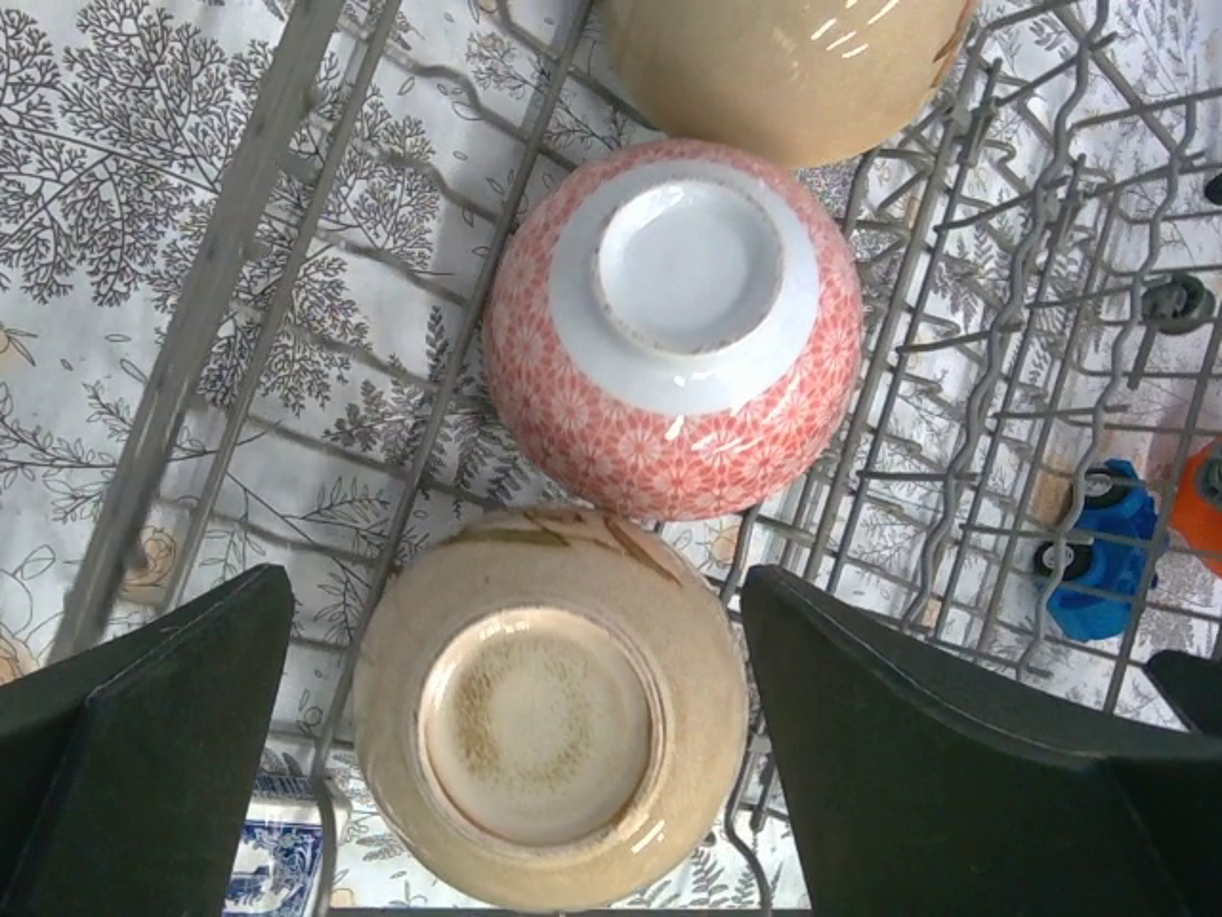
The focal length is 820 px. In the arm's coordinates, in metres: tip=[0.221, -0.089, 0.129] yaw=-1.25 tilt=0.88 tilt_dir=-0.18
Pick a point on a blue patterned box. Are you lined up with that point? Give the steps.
Blue patterned box: pixel (277, 845)
Spot straight below the gripper: (331, 485)
Offset right in the picture ≈ -0.025 m
Offset up in the picture ≈ -0.102 m
Picture right, in the arm's axes = (cos(yaw), sin(yaw)) = (cos(-1.25), sin(-1.25)) = (0.315, -0.949)
Picture up, in the arm's axes = (-sin(yaw), cos(yaw)) = (0.949, 0.315)
Move = offset right · picture right + offset up · picture up = -0.025 · (0.315, -0.949) + (-0.102) · (0.949, 0.315) = (-0.105, -0.008) m
Target = tip + move = (0.221, -0.089) + (-0.105, -0.008) = (0.116, -0.097) m
Length of the move = √((-0.105)² + (-0.008)²) = 0.105 m
Lined up (within 0.02 m)? 0.105 ≥ 0.02, so no
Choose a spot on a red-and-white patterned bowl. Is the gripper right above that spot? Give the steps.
Red-and-white patterned bowl: pixel (673, 323)
Spot straight below the gripper: (331, 485)
Offset right in the picture ≈ 0.062 m
Offset up in the picture ≈ 0.047 m
Picture right, in the arm's axes = (cos(yaw), sin(yaw)) = (cos(-1.25), sin(-1.25)) = (0.315, -0.949)
Picture up, in the arm's axes = (-sin(yaw), cos(yaw)) = (0.949, 0.315)
Move = offset right · picture right + offset up · picture up = 0.062 · (0.315, -0.949) + 0.047 · (0.949, 0.315) = (0.064, -0.044) m
Target = tip + move = (0.221, -0.089) + (0.064, -0.044) = (0.285, -0.133) m
Length of the move = √(0.064² + (-0.044)²) = 0.078 m
Lined up (within 0.02 m)? 0.078 ≥ 0.02, so no
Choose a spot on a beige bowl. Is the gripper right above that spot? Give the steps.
Beige bowl: pixel (783, 77)
Spot straight below the gripper: (331, 485)
Offset right in the picture ≈ 0.107 m
Offset up in the picture ≈ 0.115 m
Picture right, in the arm's axes = (cos(yaw), sin(yaw)) = (cos(-1.25), sin(-1.25)) = (0.315, -0.949)
Picture up, in the arm's axes = (-sin(yaw), cos(yaw)) = (0.949, 0.315)
Move = offset right · picture right + offset up · picture up = 0.107 · (0.315, -0.949) + 0.115 · (0.949, 0.315) = (0.143, -0.065) m
Target = tip + move = (0.221, -0.089) + (0.143, -0.065) = (0.364, -0.154) m
Length of the move = √(0.143² + (-0.065)²) = 0.157 m
Lined up (within 0.02 m)? 0.157 ≥ 0.02, so no
